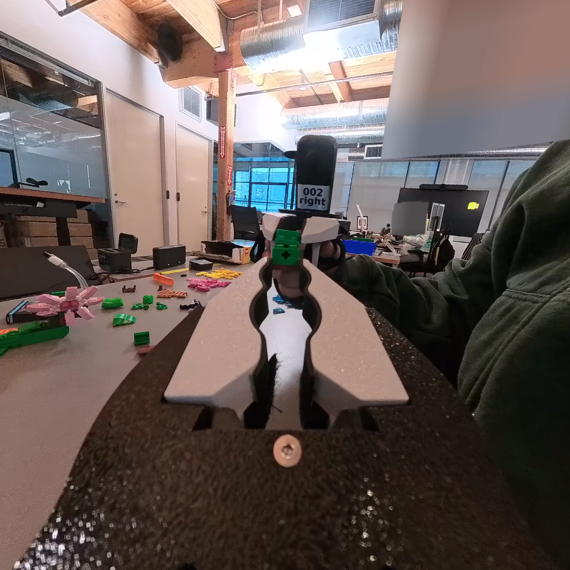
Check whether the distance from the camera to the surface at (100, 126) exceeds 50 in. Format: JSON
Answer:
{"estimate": true}
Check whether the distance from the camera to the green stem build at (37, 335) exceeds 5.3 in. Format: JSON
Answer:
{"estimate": true}
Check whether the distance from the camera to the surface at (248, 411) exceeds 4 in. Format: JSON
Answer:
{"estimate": true}
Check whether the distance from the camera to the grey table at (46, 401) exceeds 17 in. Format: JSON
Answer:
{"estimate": false}
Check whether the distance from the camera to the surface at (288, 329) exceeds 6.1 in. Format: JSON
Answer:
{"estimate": true}
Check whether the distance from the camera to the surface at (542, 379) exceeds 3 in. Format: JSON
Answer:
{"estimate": true}
